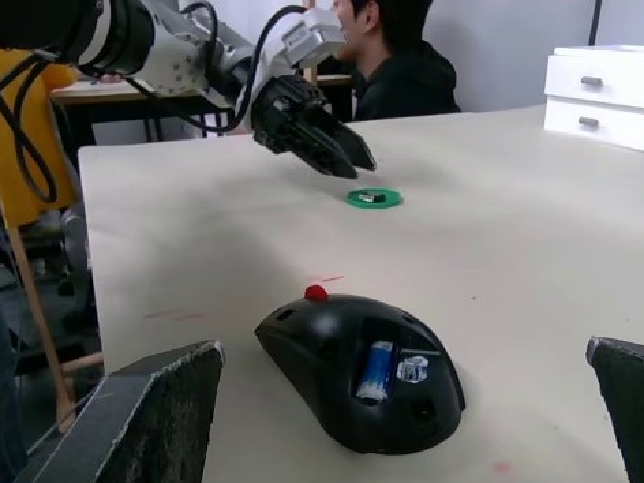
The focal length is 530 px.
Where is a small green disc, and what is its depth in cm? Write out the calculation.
Position in the image: (364, 198)
Edges: (347, 198), (401, 198)
Size in the image = 401 - 347 = 54 px
Actual size ≈ 4.7 cm
Depth = focal length * actual size / size in the image = 530 * 4.7 / 54 = 46.1 cm
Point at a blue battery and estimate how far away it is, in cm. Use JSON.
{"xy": [374, 385], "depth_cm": 19.9}
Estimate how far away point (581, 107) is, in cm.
69.2
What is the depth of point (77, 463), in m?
0.059
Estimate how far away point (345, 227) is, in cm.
41.0
